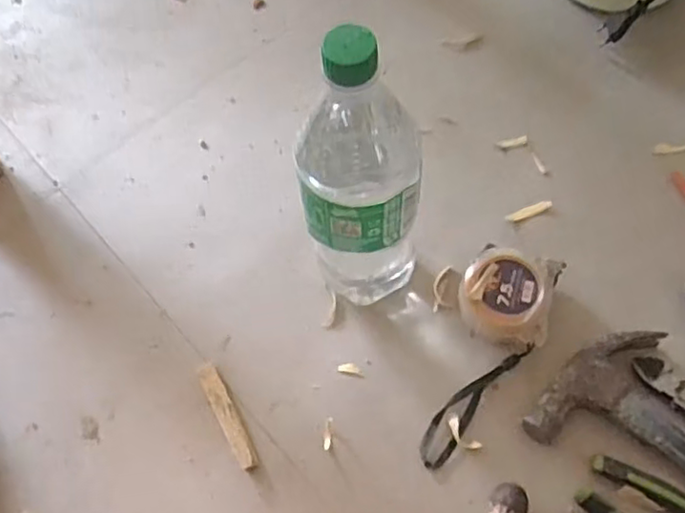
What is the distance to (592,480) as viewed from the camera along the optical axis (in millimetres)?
493

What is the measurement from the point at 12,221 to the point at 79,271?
90 millimetres

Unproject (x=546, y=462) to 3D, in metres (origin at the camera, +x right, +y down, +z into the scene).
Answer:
(0.153, 0.155, 0.501)

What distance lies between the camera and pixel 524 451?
506 mm

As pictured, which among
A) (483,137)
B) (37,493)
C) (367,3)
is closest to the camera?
(37,493)

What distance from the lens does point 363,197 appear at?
0.42 meters

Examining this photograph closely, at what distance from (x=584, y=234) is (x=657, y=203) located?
0.238 ft

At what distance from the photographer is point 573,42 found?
67.1 centimetres

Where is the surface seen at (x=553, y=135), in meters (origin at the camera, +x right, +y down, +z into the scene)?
(0.202, -0.115, 0.635)

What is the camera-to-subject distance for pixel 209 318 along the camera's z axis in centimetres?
57.3

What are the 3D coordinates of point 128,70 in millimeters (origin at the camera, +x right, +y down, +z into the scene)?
(-226, -196, 701)

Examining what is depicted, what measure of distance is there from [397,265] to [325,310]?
0.08 metres

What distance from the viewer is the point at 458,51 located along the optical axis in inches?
26.60

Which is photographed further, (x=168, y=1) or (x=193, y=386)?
(x=168, y=1)

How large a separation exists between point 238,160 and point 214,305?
152 mm

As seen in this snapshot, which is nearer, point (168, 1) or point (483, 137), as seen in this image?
point (483, 137)

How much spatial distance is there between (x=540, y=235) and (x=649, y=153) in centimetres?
13.2

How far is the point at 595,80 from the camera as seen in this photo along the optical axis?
2.130 feet

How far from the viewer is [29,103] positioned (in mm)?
690

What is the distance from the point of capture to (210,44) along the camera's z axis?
709 millimetres

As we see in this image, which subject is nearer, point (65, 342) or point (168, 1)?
point (65, 342)

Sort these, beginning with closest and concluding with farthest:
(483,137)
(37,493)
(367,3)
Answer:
(37,493)
(483,137)
(367,3)

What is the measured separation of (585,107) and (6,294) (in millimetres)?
563
